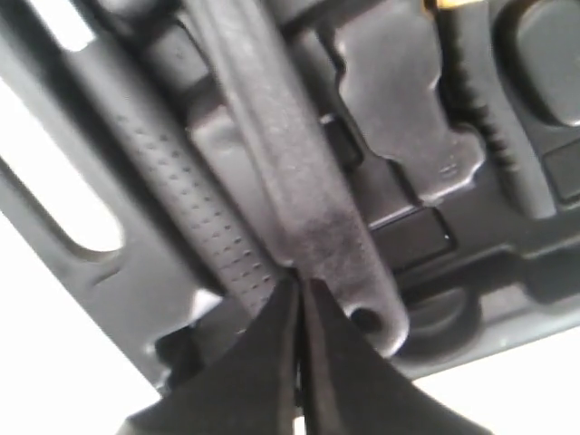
viewer distance to point (230,110) - 4.8 inches
depth to point (371,140) - 4.9 inches
depth at point (308,14) - 4.8 inches
